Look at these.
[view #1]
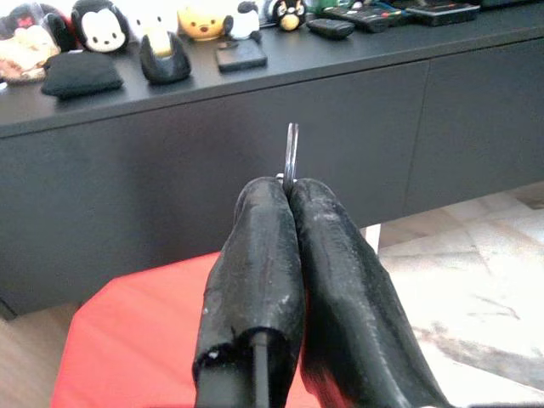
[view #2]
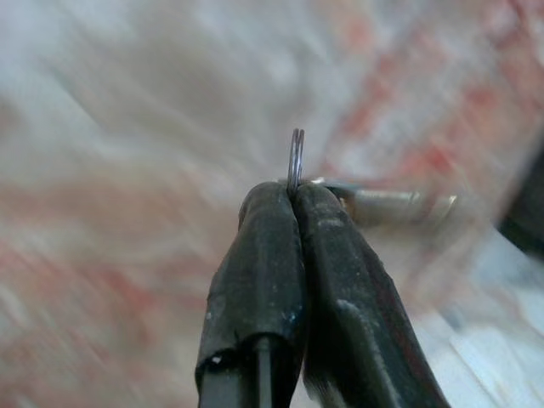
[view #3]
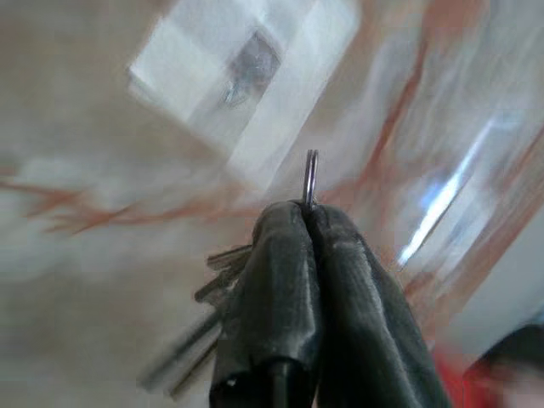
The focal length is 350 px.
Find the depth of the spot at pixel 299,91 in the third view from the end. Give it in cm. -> about 47.8 centimetres
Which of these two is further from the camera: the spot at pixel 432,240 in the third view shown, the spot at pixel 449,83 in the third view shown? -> the spot at pixel 432,240 in the third view shown
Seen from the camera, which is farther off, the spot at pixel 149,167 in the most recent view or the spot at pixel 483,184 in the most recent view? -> the spot at pixel 483,184 in the most recent view
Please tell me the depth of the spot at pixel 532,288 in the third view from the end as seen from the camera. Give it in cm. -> about 82.9 centimetres
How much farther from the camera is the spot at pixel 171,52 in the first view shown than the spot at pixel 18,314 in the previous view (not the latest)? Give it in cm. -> 19.6 centimetres
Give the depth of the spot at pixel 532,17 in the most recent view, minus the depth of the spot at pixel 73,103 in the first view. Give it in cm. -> -19.1 centimetres
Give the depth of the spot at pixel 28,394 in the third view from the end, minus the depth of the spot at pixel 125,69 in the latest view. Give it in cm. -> 48.2 centimetres
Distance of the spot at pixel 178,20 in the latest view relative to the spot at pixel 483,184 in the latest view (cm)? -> about 35.3 centimetres
